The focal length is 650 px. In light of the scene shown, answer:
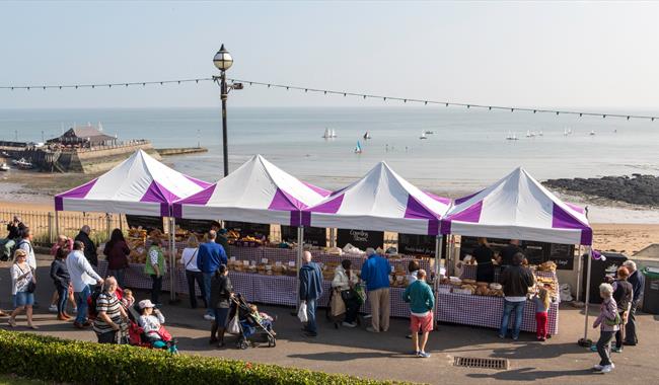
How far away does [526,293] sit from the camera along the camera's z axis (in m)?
10.6

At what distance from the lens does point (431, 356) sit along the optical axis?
9.78 metres

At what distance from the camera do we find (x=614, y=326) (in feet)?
29.6

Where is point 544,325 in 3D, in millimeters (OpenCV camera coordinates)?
(3490, 2160, 10547)

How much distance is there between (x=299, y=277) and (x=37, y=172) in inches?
2132

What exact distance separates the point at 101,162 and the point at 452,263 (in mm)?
55522

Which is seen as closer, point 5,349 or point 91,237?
point 5,349

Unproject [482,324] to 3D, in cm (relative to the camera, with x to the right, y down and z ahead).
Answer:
(260, 226, 1111)

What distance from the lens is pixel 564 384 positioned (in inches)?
344

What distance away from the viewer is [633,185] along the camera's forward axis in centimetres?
4584

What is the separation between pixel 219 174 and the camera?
191 ft

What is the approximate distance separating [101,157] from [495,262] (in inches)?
2290

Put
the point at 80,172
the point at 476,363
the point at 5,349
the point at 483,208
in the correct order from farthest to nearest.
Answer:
the point at 80,172, the point at 483,208, the point at 476,363, the point at 5,349

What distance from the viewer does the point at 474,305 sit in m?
11.1

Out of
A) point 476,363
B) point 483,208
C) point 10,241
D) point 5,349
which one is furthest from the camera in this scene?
point 10,241

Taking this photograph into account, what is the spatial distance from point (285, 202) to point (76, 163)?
52912 millimetres

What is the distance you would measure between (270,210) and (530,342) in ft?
16.4

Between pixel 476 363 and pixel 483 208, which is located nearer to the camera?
pixel 476 363

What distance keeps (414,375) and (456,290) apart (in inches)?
108

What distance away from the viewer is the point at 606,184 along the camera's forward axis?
1836 inches

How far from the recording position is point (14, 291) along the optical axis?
33.6 feet

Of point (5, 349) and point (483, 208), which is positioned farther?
point (483, 208)

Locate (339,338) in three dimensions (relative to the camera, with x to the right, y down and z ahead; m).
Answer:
(0.16, 2.38, 10.55)
